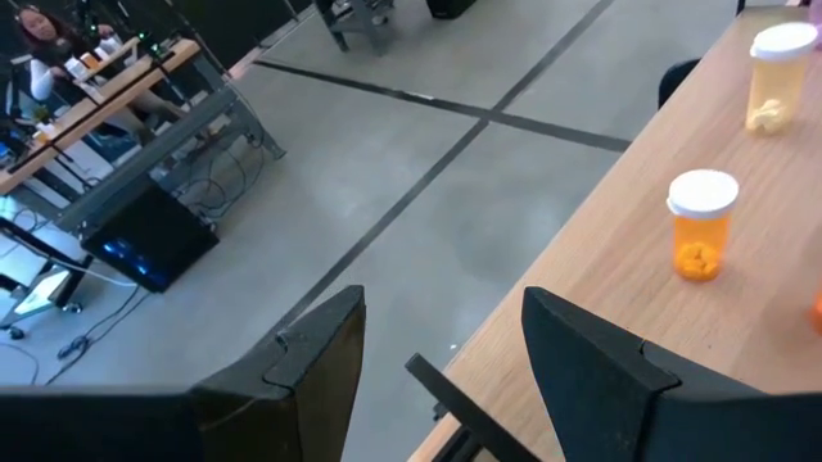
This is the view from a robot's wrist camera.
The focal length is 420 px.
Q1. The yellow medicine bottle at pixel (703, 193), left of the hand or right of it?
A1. right

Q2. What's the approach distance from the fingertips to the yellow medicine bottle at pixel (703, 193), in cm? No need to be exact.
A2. approx. 9 centimetres

